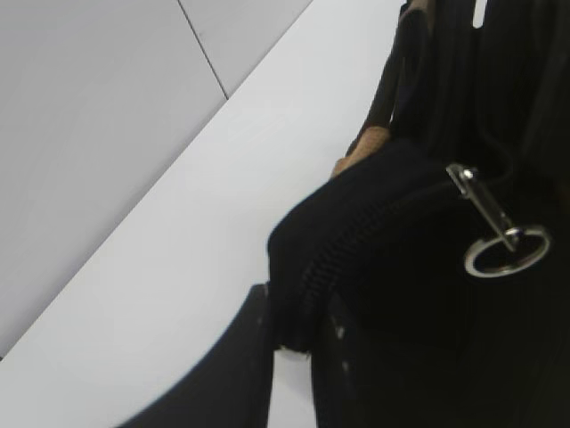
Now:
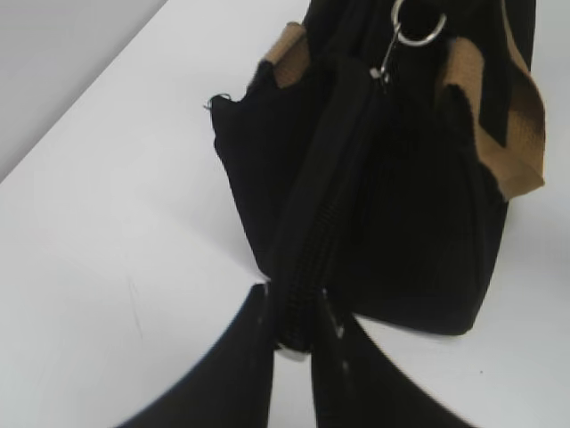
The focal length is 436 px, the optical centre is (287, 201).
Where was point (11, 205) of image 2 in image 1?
[46, 344]
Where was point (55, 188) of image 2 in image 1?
[94, 323]
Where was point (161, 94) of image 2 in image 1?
[205, 216]
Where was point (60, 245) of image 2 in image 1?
[96, 390]
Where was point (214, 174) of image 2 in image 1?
hidden
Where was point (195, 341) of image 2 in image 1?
out of view
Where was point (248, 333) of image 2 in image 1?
on the gripper
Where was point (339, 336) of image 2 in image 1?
on the gripper
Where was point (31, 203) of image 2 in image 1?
[68, 341]
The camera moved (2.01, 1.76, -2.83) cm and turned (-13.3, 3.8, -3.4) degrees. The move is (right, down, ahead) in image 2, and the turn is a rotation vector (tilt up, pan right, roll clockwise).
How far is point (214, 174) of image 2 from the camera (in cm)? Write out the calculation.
Match in image 1: hidden, so can't triangulate
Depth by eye ≈ 39.1 cm
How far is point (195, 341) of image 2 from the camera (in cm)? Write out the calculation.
Match in image 1: out of view, so can't triangulate
Depth by eye ≈ 32.4 cm
